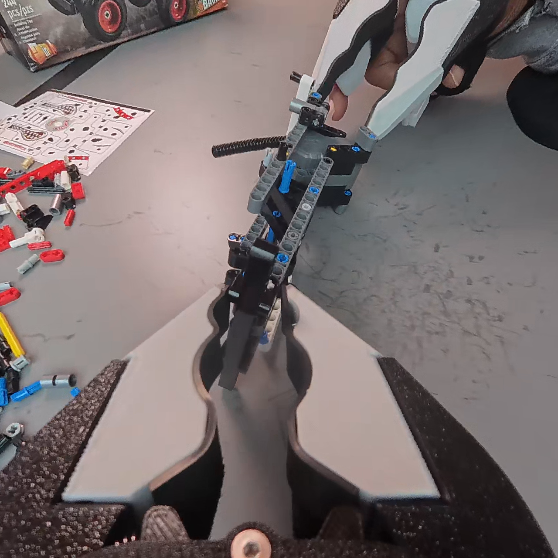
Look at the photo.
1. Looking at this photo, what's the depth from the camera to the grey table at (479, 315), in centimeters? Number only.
21.2
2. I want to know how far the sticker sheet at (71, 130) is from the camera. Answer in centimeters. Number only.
34.9
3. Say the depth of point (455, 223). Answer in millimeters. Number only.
260
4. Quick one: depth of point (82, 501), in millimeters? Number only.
56
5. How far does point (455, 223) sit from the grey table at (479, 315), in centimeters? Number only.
7.7
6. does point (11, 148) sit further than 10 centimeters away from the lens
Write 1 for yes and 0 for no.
1
